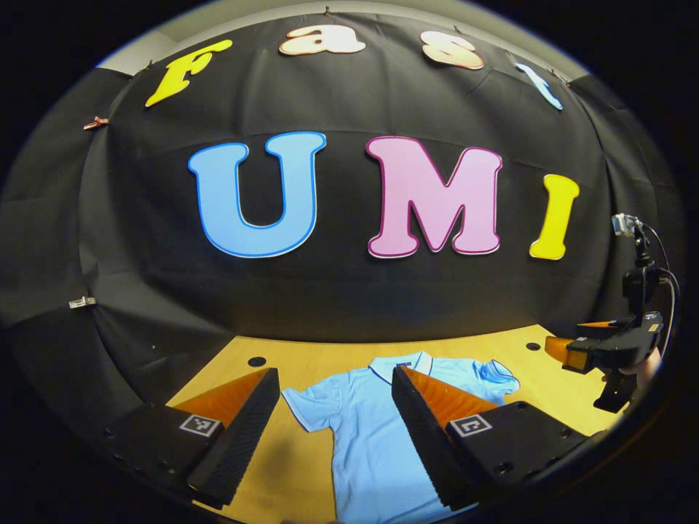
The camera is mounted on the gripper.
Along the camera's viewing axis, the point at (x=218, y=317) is 61 cm out.
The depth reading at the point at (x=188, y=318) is 57 cm.
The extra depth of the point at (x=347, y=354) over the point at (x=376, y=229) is 10 cm.
